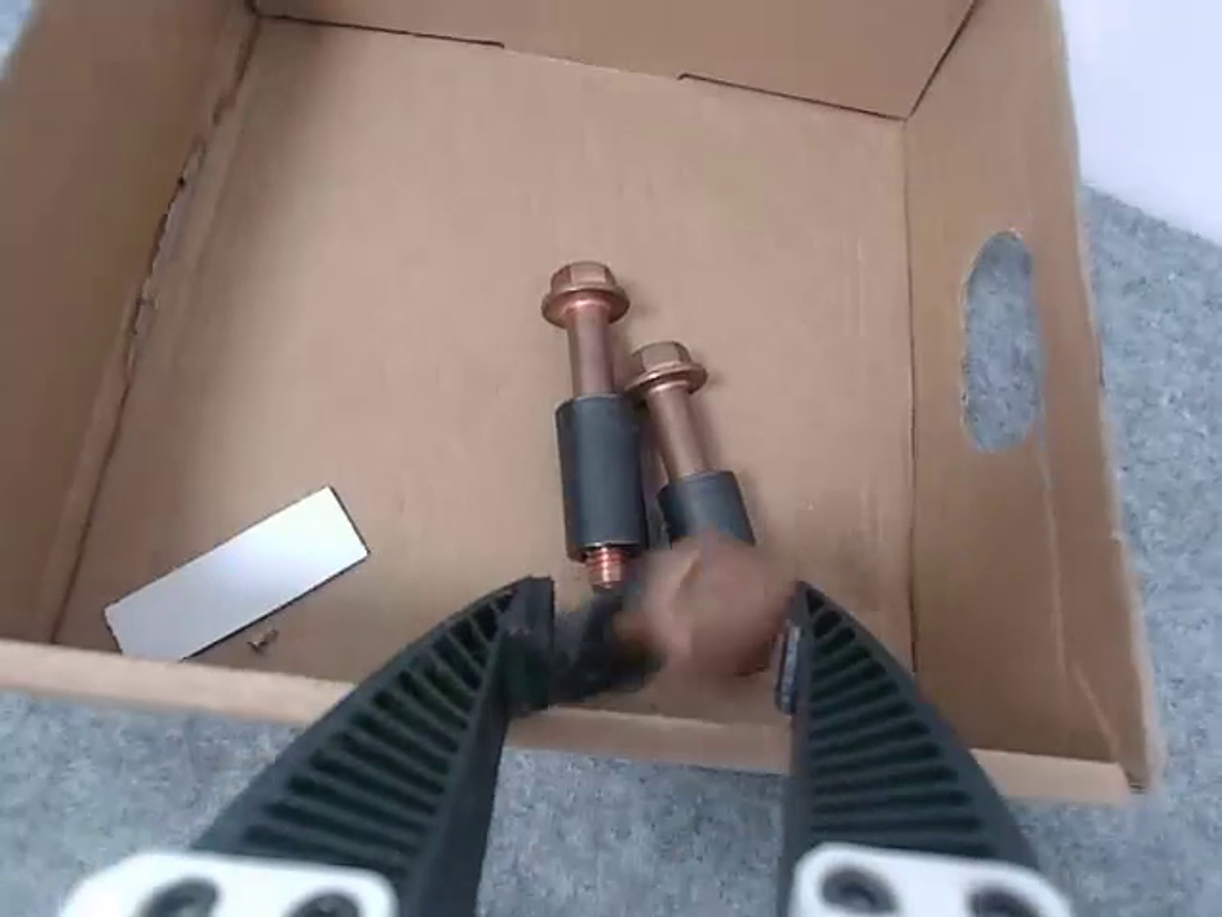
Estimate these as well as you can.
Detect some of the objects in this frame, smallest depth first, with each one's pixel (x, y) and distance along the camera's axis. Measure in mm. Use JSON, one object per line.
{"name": "white rectangular plate", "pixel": [293, 551], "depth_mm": 184}
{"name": "cardboard box", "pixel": [252, 260], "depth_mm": 206}

